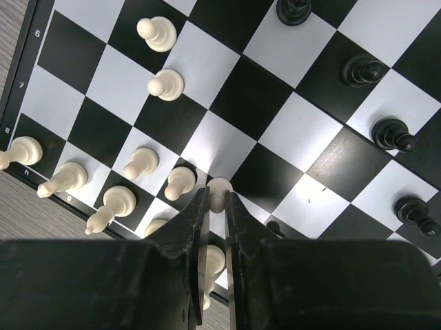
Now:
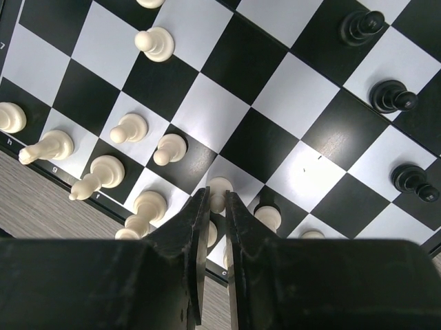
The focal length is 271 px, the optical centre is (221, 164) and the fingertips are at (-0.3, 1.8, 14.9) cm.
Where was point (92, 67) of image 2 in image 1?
[106, 104]
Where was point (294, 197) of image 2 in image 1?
[299, 226]
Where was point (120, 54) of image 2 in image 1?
[132, 92]
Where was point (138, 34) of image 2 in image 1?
[150, 81]
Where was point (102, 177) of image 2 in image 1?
[115, 208]
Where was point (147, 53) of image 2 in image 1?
[159, 96]
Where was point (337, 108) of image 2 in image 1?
[340, 143]
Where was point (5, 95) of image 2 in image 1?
[23, 130]
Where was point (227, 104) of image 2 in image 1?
[234, 140]
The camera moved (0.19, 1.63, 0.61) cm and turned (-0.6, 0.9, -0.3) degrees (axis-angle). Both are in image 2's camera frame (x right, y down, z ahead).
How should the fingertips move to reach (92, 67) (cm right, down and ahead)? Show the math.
Same point in image 1: (106, 104)
Lens distortion: small
Corrected for the turn = (106, 104) rotated by (0.6, -0.9, 0.3) degrees = (101, 100)
Parallax in y = 100 - 67 = 33 px
Pixels from centre = 100 - 164 = -64 px
Depth = (focal length * move down - pixels from centre * move ahead) / parallax = (271 * 1.63 - (-64) * 0.61) / 33 = (441.73 - (-39.04)) / 33 = 480.77 / 33 = 14.6 cm
Right of the camera = (x - centre x) * depth / focal length = (92 - 221) * 14.6 / 271 = -6.9 cm
Down from the camera = (y - centre y) * depth / focal length = (67 - 164) * 14.6 / 271 = -5.2 cm
From the fingertips = (right, down, depth) - fingertips = (-6.9, -5.2, 14.6) - (-0.3, 1.8, 14.9) = (-6.6, -7.0, -0.3) cm
Between the fingers? no
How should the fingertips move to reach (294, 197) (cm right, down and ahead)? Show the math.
Same point in image 1: (299, 226)
Lens distortion: small
Corrected for the turn = (299, 226) rotated by (0.6, -0.9, 0.3) degrees = (294, 223)
Parallax in y = 223 - 197 = 26 px
Pixels from centre = 223 - 164 = 59 px
Depth = (focal length * move down - pixels from centre * move ahead) / parallax = (271 * 1.63 - 59 * 0.61) / 26 = (441.73 - 35.99) / 26 = 405.74 / 26 = 15.6 cm
Right of the camera = (x - centre x) * depth / focal length = (294 - 221) * 15.6 / 271 = 4.2 cm
Down from the camera = (y - centre y) * depth / focal length = (197 - 164) * 15.6 / 271 = 1.9 cm
From the fingertips = (right, down, depth) - fingertips = (4.2, 1.9, 15.6) - (-0.3, 1.8, 14.9) = (4.5, 0.1, 0.7) cm
Between the fingers? maybe
